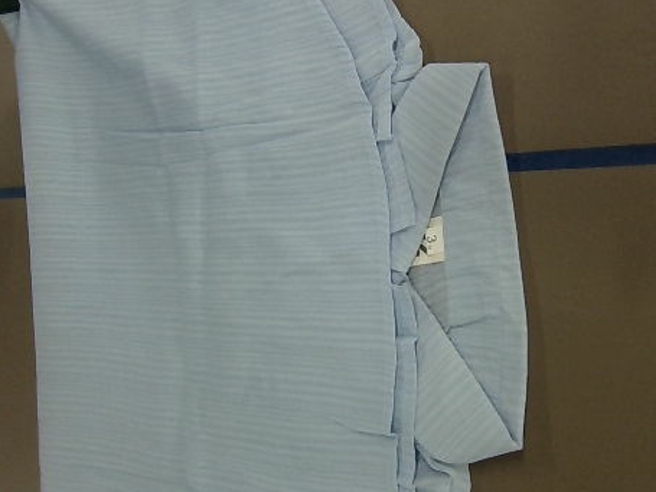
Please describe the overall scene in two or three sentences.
A light blue, finely striped shirt with a collar lies on a flat brown surface, with the collar pointing to the right. A small pale label with dark markings is visible inside the collar. A dark blue stripe runs across the surface beneath the garment.
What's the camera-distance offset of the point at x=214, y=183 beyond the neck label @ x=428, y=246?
99 mm.
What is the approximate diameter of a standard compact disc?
About 12 centimetres
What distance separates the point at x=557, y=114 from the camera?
332 mm.
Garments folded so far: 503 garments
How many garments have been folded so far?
503 garments
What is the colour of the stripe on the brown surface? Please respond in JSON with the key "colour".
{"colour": "dark blue"}
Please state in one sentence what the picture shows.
The picture shows a collared garment laid out on a flat surface, viewed from above.
